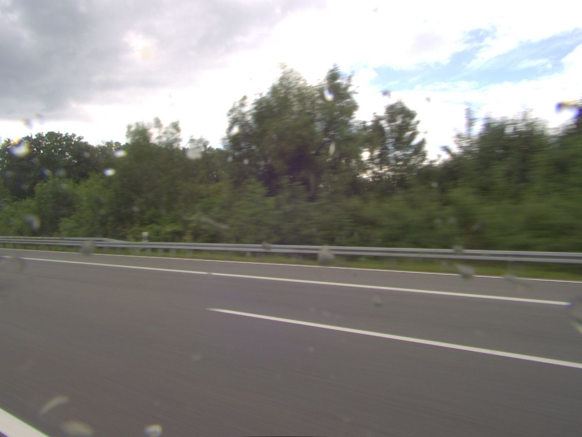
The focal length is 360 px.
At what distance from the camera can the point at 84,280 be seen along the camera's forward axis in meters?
10.1

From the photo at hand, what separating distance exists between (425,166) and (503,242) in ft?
60.7

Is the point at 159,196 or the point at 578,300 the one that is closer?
the point at 578,300

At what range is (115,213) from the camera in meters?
25.9

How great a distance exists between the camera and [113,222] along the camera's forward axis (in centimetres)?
2540

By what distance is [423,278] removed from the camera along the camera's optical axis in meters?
10.7

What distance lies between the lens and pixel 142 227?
24949mm

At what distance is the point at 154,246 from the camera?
20.3 m

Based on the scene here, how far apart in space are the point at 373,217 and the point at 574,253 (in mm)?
7596

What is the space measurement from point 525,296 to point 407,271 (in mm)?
4815

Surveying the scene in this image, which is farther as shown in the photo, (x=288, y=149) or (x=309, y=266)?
(x=288, y=149)

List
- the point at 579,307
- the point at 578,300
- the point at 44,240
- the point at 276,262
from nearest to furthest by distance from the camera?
the point at 579,307 → the point at 578,300 → the point at 276,262 → the point at 44,240

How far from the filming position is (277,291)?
330 inches

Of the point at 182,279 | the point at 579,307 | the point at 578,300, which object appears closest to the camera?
the point at 579,307

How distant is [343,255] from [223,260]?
556 centimetres

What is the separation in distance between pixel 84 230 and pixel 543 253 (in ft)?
95.2

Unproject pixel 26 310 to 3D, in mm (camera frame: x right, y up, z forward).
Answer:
(-4799, -1602, 6325)

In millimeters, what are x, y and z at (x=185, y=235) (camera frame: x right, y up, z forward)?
(-6779, -1029, 22661)

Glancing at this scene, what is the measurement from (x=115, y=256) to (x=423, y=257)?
50.0 feet

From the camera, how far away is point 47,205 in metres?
31.0

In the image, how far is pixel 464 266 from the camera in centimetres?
1317

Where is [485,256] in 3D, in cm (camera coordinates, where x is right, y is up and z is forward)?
(640, -122, 1196)

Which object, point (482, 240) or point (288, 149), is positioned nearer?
point (482, 240)
